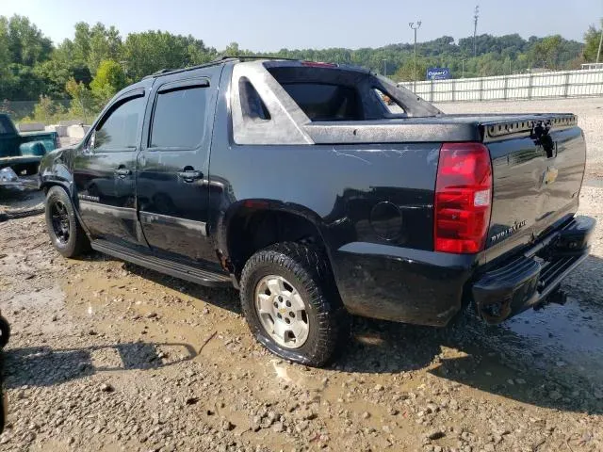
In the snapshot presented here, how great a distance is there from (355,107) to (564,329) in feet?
7.97

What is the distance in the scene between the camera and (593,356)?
120 inches

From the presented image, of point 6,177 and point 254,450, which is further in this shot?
point 6,177

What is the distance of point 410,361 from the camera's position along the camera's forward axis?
10.3 feet

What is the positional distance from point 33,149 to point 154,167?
26.5 feet

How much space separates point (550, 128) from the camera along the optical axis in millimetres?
2855

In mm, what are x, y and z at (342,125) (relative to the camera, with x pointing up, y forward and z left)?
(554, 2629, -226)

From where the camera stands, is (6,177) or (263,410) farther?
(6,177)

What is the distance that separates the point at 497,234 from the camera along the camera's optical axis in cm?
242

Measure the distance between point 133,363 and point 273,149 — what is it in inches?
68.6

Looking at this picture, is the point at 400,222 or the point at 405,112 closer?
the point at 400,222

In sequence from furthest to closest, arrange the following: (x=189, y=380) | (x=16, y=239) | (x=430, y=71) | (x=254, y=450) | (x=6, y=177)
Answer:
(x=430, y=71) → (x=6, y=177) → (x=16, y=239) → (x=189, y=380) → (x=254, y=450)

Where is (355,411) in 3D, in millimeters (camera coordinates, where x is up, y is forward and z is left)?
(-1036, 2654, -302)

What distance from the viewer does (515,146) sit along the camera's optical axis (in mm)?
2455

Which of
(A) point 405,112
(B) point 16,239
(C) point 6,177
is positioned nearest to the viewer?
(A) point 405,112

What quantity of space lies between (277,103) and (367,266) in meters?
1.22

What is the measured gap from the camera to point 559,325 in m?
3.50

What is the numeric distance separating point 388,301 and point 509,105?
99.5ft

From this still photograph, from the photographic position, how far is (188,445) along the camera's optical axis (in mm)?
2445

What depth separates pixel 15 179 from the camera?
8305 mm

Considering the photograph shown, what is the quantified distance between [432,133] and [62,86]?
73658mm

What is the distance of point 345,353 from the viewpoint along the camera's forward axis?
3238mm

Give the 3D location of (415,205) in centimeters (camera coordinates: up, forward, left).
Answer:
(10, 236, -57)
